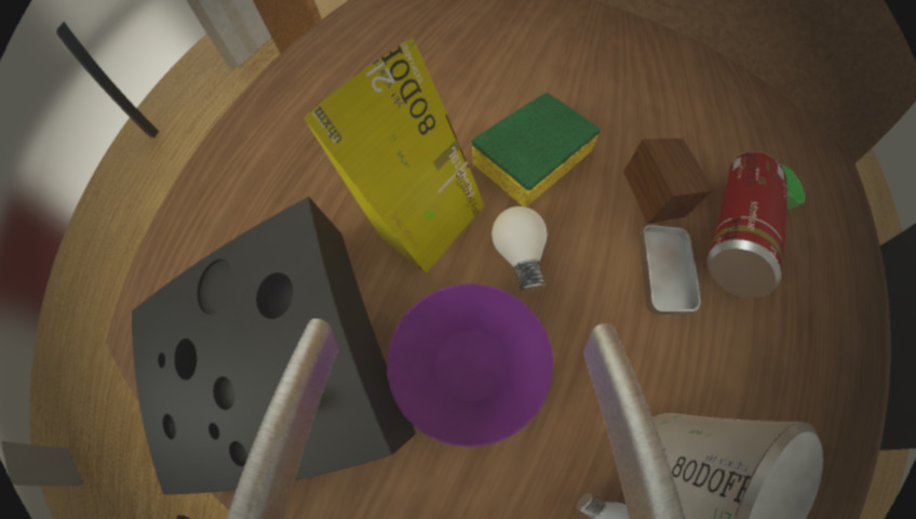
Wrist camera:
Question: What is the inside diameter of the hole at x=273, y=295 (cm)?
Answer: 3 cm.

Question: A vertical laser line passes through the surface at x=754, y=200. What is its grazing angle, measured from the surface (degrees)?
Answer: 51°.

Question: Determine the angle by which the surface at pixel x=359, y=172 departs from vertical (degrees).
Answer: 19°.

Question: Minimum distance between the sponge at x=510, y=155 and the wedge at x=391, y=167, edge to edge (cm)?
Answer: 2 cm.

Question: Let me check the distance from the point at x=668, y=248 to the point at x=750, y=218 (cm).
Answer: 7 cm.

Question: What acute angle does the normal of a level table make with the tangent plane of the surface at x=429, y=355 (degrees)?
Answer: 37°.

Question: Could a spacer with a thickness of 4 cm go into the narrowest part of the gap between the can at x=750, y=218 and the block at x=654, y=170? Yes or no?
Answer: No.

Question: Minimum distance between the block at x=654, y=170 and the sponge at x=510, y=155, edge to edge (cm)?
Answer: 3 cm.

